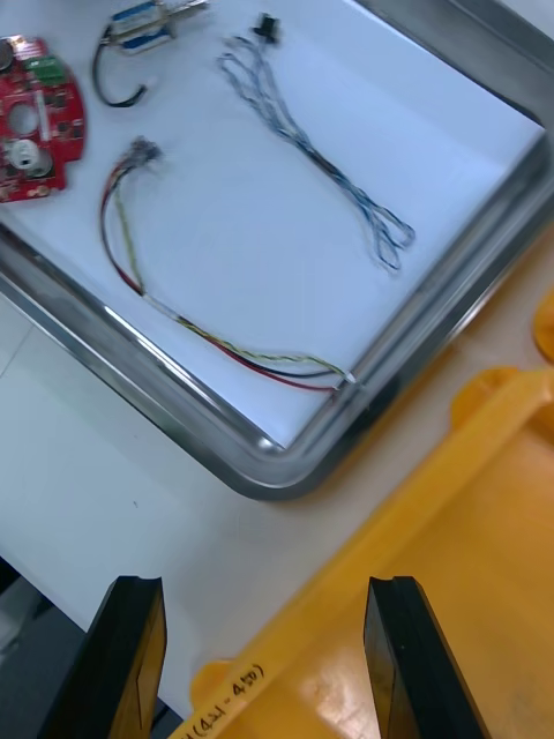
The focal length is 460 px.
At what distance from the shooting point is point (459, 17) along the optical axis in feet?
0.68

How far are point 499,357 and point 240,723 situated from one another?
0.916ft

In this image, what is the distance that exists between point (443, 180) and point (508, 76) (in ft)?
0.17

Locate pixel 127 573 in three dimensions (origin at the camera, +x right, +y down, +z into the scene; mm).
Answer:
(-92, 134, 298)

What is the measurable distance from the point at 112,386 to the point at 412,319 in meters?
0.17

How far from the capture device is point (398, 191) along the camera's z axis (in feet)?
0.79

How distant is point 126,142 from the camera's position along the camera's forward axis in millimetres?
260

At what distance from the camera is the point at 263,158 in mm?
249

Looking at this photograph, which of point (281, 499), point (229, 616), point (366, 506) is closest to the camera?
point (281, 499)

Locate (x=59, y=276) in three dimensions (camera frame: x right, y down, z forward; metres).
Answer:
(-0.126, -0.056, 0.275)

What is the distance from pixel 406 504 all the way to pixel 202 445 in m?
0.11

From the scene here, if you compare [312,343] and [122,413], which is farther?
[122,413]

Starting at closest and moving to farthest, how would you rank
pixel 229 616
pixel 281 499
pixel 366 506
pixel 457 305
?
pixel 457 305, pixel 281 499, pixel 366 506, pixel 229 616

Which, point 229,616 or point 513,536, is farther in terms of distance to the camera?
point 229,616

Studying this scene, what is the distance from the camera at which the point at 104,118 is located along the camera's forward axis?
261 mm

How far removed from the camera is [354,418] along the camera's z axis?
23.6 cm

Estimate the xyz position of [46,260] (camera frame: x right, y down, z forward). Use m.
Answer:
(-0.134, -0.066, 0.276)

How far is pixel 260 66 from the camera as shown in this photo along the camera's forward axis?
24.3 centimetres

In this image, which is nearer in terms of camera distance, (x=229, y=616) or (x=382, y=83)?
(x=382, y=83)

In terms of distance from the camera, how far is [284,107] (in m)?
0.24

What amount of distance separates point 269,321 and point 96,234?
0.12 m

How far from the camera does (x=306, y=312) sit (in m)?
0.26

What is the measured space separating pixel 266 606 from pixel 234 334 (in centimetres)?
17.1
